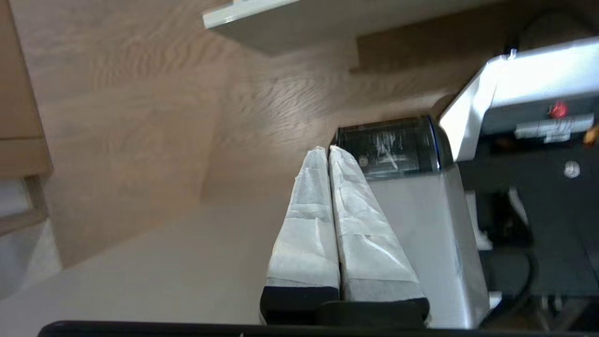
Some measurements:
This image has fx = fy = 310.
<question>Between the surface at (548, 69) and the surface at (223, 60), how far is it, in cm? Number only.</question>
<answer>87.3</answer>
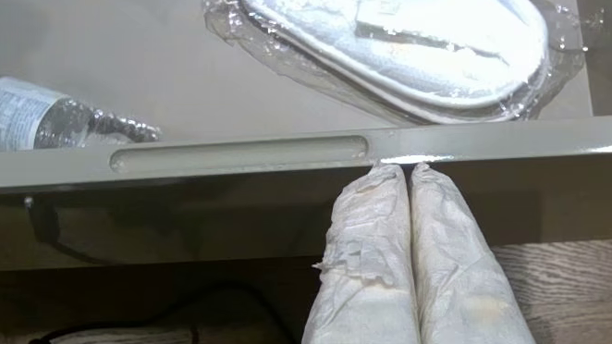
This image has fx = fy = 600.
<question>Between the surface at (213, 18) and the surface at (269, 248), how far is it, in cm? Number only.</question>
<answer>24.5</answer>
